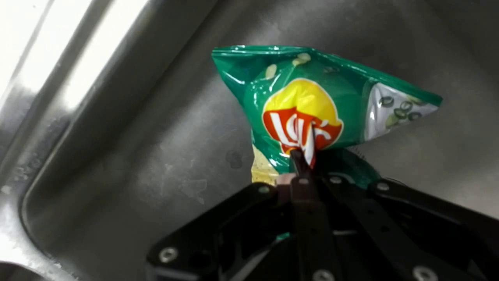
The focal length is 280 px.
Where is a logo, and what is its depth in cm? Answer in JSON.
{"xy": [302, 122], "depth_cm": 14.3}
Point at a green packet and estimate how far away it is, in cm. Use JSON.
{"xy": [321, 102], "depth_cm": 13.9}
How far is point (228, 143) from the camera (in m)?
0.317
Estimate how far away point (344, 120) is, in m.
0.143
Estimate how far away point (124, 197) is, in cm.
33.5
